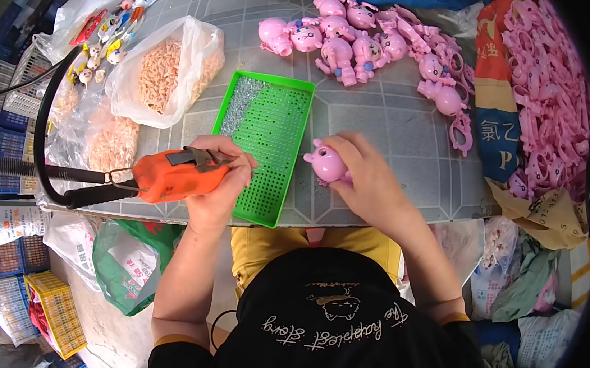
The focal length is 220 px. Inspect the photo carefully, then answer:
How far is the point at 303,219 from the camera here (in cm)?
36.0

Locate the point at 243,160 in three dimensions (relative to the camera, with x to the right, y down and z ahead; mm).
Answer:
(-55, -25, 232)

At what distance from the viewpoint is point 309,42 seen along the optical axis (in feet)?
1.121

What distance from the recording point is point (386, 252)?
46.4 cm

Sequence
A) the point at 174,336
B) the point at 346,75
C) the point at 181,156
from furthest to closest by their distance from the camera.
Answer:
the point at 346,75 → the point at 174,336 → the point at 181,156

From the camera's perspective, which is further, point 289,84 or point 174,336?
point 289,84

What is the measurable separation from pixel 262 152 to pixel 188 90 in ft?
0.580

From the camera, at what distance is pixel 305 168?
0.366 meters

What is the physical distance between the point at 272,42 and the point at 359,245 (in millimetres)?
466

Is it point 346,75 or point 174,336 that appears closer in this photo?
point 174,336

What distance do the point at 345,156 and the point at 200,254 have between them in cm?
22.1

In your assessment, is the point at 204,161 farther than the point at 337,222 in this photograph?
No

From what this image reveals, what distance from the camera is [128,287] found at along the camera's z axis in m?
0.564

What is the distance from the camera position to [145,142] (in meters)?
0.383

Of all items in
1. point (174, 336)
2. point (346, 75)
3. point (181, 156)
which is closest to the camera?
point (181, 156)

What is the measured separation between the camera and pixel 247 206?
0.355 meters

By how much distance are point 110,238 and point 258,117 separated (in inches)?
26.45

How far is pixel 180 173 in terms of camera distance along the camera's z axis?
0.138m

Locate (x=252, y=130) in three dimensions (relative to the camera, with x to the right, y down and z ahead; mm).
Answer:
(-71, -91, 363)

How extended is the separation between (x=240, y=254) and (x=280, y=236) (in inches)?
4.23

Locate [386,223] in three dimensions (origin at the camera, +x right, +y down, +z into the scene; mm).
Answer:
(112, 47, 248)

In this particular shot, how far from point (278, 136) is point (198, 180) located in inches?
8.54

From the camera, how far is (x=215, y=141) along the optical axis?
0.631ft
